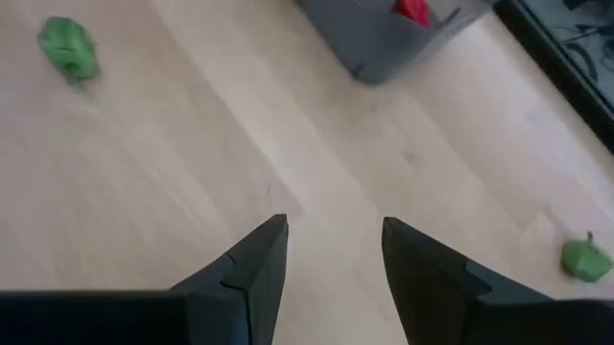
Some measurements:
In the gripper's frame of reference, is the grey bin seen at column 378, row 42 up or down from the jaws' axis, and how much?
Up by 65 mm.
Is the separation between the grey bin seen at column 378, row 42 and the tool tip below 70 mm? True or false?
False.
